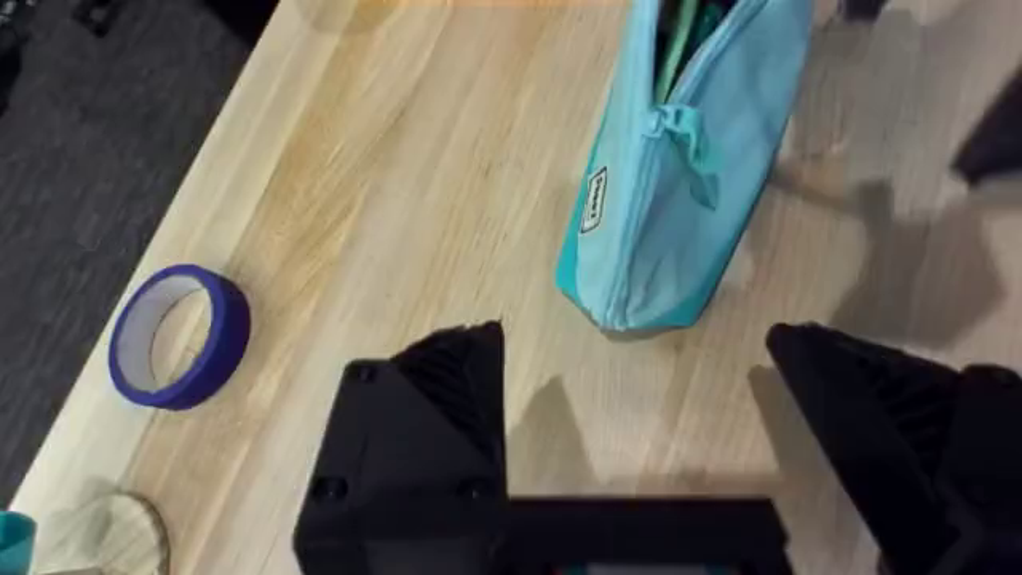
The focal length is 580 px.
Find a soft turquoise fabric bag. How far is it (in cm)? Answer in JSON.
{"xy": [679, 176], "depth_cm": 23.9}
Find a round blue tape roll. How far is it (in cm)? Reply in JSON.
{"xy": [176, 336], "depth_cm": 41.2}
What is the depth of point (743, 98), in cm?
25.3
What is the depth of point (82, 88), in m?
2.199
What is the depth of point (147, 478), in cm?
37.9
